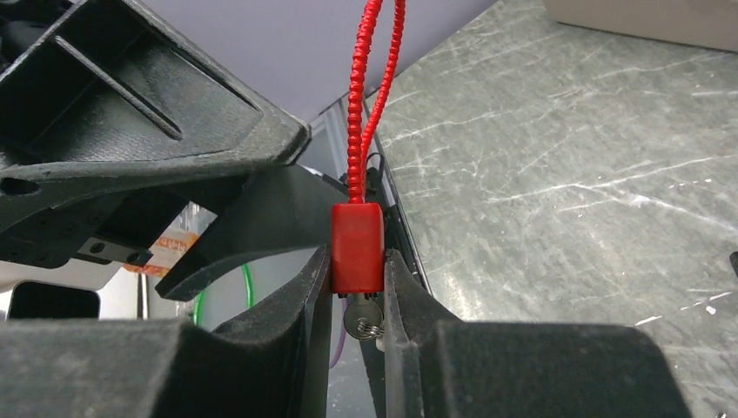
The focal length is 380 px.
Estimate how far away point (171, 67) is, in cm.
11.8
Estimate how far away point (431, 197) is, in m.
0.56
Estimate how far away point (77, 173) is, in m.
0.10
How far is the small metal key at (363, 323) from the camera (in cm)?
14.0
